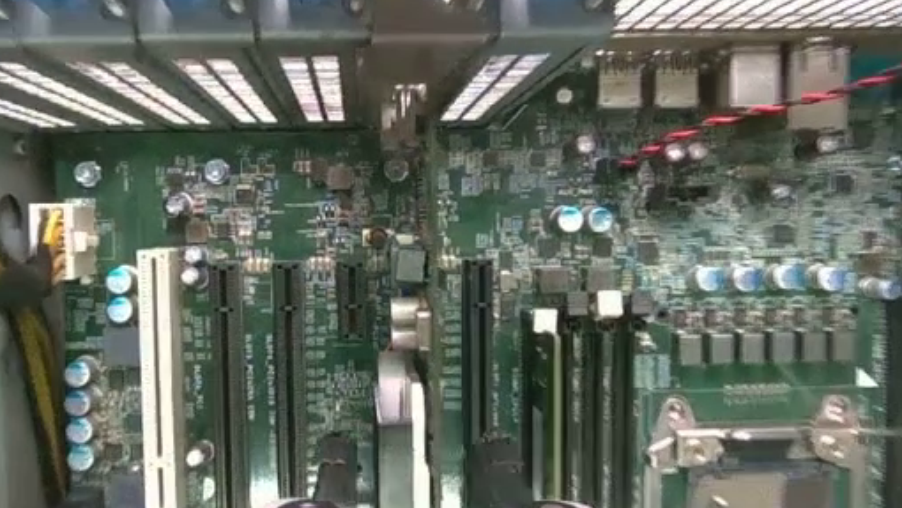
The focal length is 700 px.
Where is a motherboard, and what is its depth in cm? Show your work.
Location: (646, 298)
Edge pixels: (68, 372), (891, 331)
Size in the image = √((891 − 68)² + (372 − 331)²) = 824 px
Actual size ≈ 27.4 cm
Distance = focal length × actual size ÷ size in the image = 700 × 27.4 ÷ 824 = 23.3 cm
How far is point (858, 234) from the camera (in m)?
0.23
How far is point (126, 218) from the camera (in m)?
0.23
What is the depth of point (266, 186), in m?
0.23
